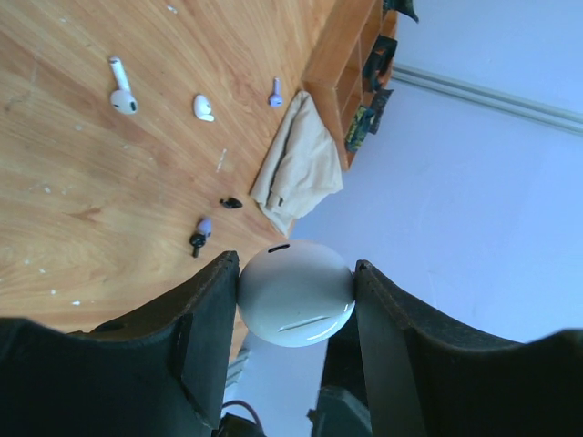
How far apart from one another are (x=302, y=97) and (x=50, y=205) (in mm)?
350

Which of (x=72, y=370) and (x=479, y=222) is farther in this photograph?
(x=479, y=222)

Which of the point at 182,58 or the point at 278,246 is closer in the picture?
the point at 278,246

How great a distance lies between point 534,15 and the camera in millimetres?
560

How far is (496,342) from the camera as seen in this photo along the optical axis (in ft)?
0.22

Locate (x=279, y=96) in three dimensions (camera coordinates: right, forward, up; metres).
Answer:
(-0.021, 0.421, 0.149)

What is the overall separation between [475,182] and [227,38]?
65.0 cm

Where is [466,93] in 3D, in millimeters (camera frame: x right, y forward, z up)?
(381, 792, 288)

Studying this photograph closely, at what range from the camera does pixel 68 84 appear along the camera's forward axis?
19.2 centimetres

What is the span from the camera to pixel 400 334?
80 millimetres

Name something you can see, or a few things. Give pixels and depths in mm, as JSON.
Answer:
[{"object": "folded beige cloth", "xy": [296, 168], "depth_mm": 514}, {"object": "lilac earbud", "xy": [275, 91], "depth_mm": 418}, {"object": "black earbud", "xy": [230, 202], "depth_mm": 418}, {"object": "white charging case", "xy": [296, 293], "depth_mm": 137}]

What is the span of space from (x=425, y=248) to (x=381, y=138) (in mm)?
270

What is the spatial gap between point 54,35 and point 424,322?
0.700ft

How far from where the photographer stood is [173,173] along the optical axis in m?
0.31

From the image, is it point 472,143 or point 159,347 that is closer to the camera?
point 159,347

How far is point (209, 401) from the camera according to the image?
0.11 meters

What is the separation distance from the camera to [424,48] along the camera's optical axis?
28.99 inches

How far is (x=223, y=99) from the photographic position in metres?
0.33
